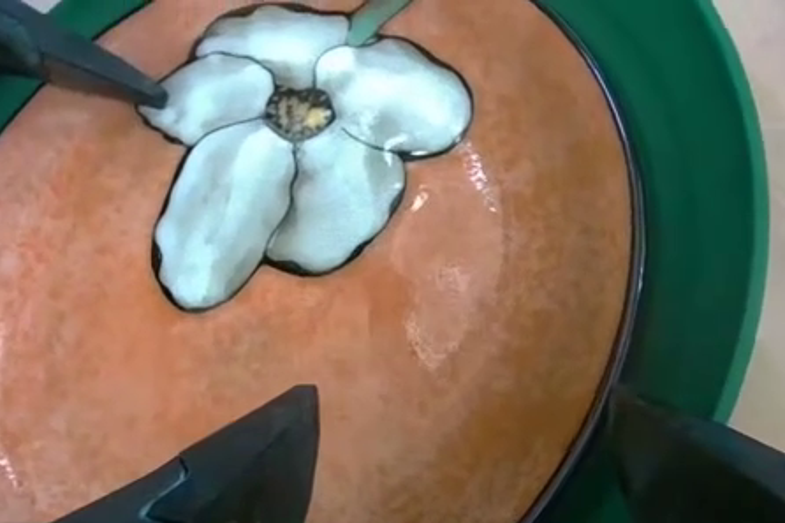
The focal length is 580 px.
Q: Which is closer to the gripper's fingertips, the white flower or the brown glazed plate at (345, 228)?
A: The brown glazed plate is closer.
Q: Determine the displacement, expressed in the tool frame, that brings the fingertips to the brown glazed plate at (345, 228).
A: Shift 3.4 cm to the left, 2.1 cm up and 6.2 cm forward.
